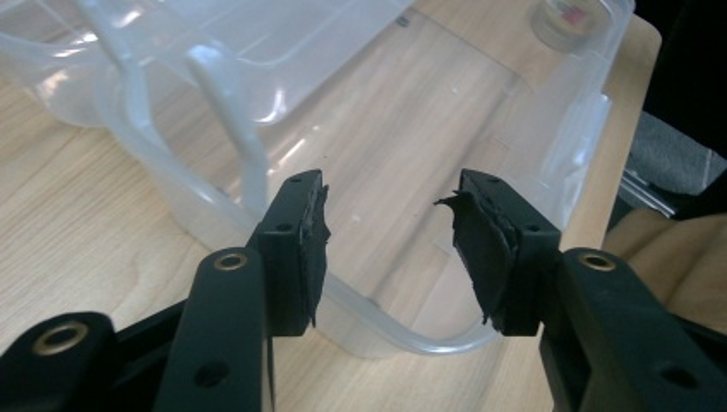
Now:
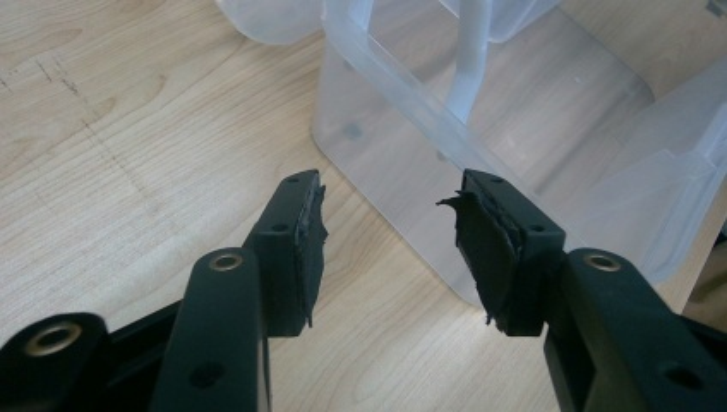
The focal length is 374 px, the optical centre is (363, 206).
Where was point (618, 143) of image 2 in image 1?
[503, 146]
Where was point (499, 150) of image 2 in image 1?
[381, 181]
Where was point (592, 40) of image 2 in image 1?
[466, 45]
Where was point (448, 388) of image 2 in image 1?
out of view
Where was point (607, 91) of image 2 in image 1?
[487, 95]
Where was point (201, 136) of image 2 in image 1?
[40, 241]
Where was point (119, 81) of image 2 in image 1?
out of view
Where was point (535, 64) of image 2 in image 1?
[410, 82]
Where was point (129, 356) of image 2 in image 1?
on the gripper
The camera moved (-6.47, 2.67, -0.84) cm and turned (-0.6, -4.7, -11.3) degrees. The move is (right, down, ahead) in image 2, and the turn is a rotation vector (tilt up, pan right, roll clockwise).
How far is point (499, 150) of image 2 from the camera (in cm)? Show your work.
Same point in image 1: (381, 181)
Lens distortion: small
Corrected for the turn = (381, 181) rotated by (0.6, 4.7, 11.3) degrees = (417, 184)
Disparity in x = 417 - 499 = -82 px
Pixels from centre = 417 - 363 = 54 px
Depth = (focal length * move right - pixels from centre * move ahead) / disparity = (374 * (-6.47) - 54 * (-0.84)) / (-82) = (-2419.78 - (-45.36)) / (-82) = -2374.42 / (-82) = 29.0 cm
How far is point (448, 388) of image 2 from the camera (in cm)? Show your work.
Same point in image 1: out of view, so can't triangulate
Depth by eye ~ 20.6 cm
